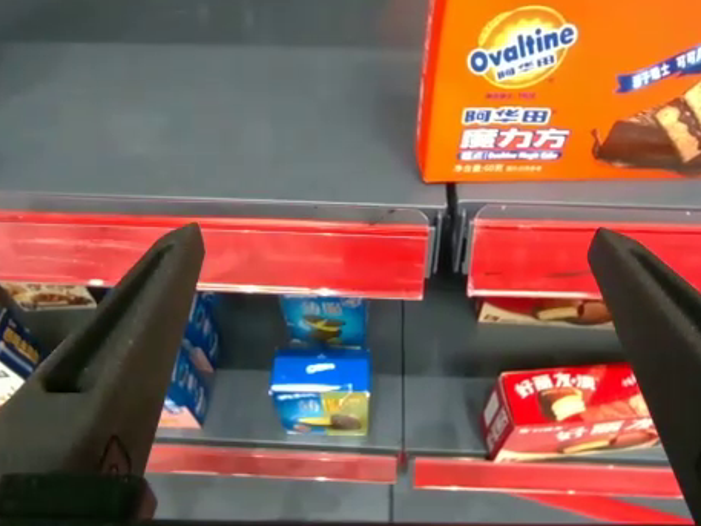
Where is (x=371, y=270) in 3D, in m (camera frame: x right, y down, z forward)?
(0.010, 0.004, 0.240)

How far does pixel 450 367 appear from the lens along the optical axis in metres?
0.625

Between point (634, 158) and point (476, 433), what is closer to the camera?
point (634, 158)

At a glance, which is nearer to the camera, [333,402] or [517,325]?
[333,402]

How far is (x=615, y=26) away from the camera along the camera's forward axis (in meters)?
0.175

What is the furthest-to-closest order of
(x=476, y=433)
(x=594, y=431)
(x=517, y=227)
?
(x=476, y=433), (x=594, y=431), (x=517, y=227)

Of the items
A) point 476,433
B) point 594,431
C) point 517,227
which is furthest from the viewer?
point 476,433

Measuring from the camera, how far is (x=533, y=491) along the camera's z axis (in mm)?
555

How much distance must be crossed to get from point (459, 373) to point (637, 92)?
0.471 m

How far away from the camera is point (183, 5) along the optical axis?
352mm

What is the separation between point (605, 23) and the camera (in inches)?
6.84

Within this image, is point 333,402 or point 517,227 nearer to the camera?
point 517,227

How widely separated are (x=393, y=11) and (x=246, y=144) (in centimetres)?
15.5

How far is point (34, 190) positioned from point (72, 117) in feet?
0.191

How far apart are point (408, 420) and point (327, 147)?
41.9 centimetres

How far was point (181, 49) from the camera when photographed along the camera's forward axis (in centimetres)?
32.0

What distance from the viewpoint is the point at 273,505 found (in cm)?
60.3

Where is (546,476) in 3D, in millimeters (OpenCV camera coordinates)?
(218, 236, 549)

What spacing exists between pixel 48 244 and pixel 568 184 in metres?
0.254

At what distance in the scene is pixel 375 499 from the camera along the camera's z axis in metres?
0.591

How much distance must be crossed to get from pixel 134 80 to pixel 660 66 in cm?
27.6

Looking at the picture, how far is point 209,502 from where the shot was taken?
0.608 metres

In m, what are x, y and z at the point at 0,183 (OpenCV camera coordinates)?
(-0.175, -0.040, 0.254)
